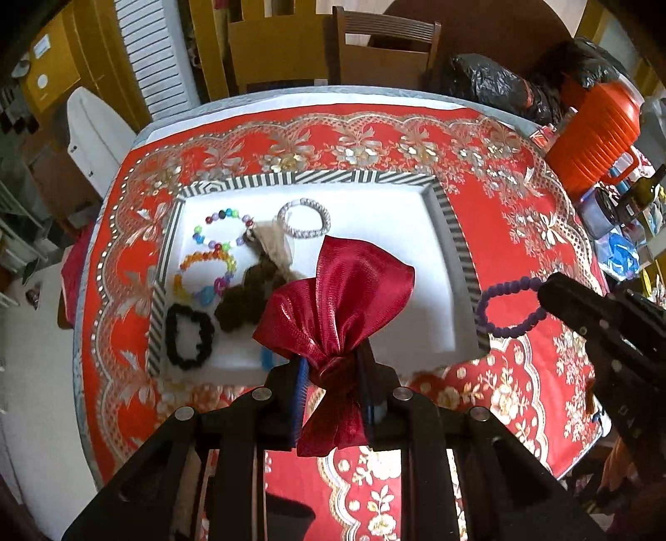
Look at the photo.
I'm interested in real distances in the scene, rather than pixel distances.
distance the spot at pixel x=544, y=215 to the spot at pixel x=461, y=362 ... 34.4 cm
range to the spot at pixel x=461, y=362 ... 24.3 cm
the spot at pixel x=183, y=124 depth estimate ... 38.3 cm
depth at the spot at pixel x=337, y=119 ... 39.1 cm
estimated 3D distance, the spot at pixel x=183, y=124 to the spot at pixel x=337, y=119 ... 31.3 cm
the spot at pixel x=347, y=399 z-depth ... 10.9 cm
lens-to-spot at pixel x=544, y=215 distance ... 34.5 cm
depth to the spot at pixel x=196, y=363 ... 21.7 cm
